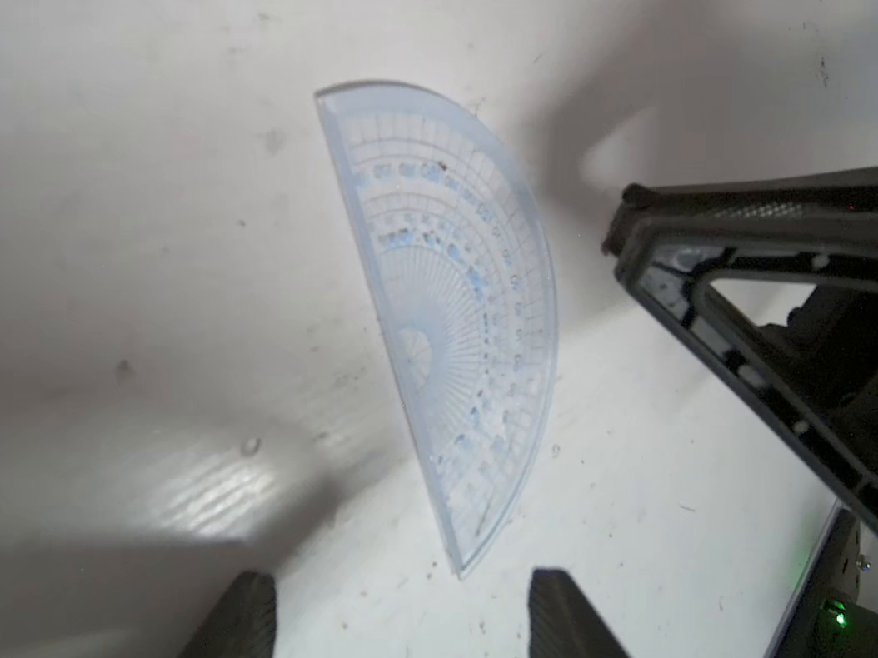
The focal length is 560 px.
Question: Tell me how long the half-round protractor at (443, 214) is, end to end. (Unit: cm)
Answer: around 9.9 cm

